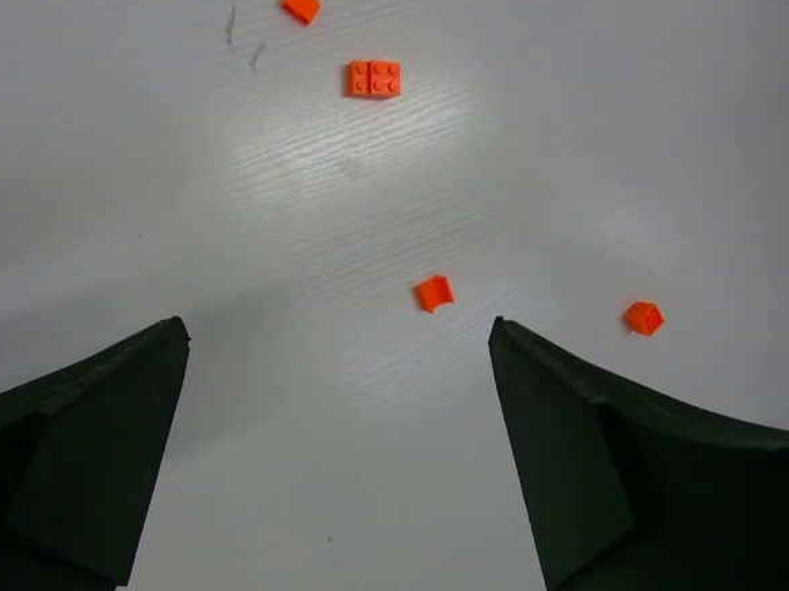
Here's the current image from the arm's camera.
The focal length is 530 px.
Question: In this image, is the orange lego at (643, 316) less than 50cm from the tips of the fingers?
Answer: yes

